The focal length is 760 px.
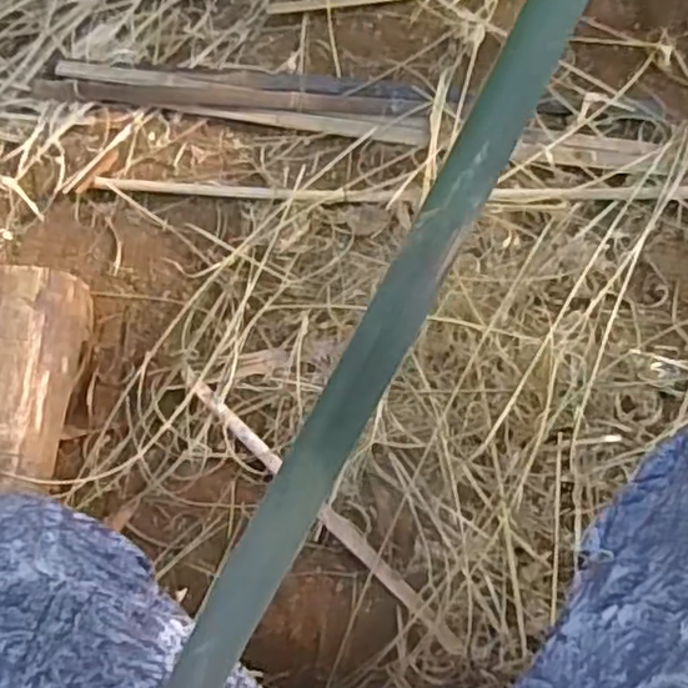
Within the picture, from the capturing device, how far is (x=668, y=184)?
96.8cm

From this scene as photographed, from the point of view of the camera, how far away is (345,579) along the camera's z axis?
84.2 cm

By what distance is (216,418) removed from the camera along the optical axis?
913mm

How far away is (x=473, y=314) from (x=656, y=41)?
0.53 metres

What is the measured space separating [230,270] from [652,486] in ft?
1.94

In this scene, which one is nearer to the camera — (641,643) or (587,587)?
(641,643)

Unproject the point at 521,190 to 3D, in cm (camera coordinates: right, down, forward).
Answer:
(23.6, -20.4, 100.3)

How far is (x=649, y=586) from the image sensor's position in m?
0.54

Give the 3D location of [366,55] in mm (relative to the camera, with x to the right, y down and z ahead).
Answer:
(34, -425, 1119)

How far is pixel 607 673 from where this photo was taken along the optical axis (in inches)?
20.80

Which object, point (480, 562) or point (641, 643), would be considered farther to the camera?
point (480, 562)

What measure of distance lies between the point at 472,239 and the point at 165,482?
480 mm

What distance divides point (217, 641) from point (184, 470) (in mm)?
494

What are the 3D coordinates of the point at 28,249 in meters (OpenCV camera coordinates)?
(-0.422, -0.127, 1.043)

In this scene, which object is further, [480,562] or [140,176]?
[140,176]

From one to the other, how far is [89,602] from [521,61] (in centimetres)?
47.8

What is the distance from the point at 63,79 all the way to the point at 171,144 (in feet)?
0.65

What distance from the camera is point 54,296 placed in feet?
2.93

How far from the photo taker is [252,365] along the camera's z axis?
944 mm

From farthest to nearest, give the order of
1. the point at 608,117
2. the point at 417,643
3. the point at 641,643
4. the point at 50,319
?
the point at 608,117 > the point at 50,319 > the point at 417,643 > the point at 641,643

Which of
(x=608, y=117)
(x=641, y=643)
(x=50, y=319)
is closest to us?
(x=641, y=643)

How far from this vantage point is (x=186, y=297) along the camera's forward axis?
99.4cm

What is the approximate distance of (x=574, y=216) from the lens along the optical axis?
0.98m
